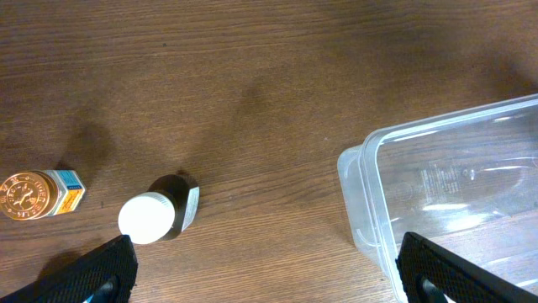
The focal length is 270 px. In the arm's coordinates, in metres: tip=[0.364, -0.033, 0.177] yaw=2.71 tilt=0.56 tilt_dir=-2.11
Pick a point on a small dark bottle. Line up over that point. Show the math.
Small dark bottle: at (157, 214)
Spot straight below the gripper: (256, 202)
Error right in the picture ≈ -0.062 m
Error up in the picture ≈ 0.002 m
Picture right, in the arm's axes = (cos(yaw), sin(yaw)) = (cos(2.71), sin(2.71)) = (-0.908, 0.418)
Picture up, in the arm's axes = (-sin(yaw), cos(yaw)) = (-0.418, -0.908)
Move = error right * picture right + error up * picture up = -0.062 * (-0.908, 0.418) + 0.002 * (-0.418, -0.908) = (0.055, -0.028) m
New position = tip + move = (0.364, -0.033) + (0.055, -0.028) = (0.419, -0.061) m
Length of the move = sqrt(0.055^2 + (-0.028)^2) = 0.062 m
Already lined up (within 0.02 m)? 0.062 >= 0.02, so no
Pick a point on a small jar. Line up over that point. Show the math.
Small jar: at (42, 194)
Spot straight below the gripper: (256, 202)
Error right in the picture ≈ -0.172 m
Error up in the picture ≈ 0.011 m
Picture right, in the arm's axes = (cos(yaw), sin(yaw)) = (cos(2.71), sin(2.71)) = (-0.908, 0.418)
Picture up, in the arm's axes = (-sin(yaw), cos(yaw)) = (-0.418, -0.908)
Move = error right * picture right + error up * picture up = -0.172 * (-0.908, 0.418) + 0.011 * (-0.418, -0.908) = (0.152, -0.082) m
New position = tip + move = (0.364, -0.033) + (0.152, -0.082) = (0.516, -0.115) m
Length of the move = sqrt(0.152^2 + (-0.082)^2) = 0.173 m
Already lined up (within 0.02 m)? 0.173 >= 0.02, so no
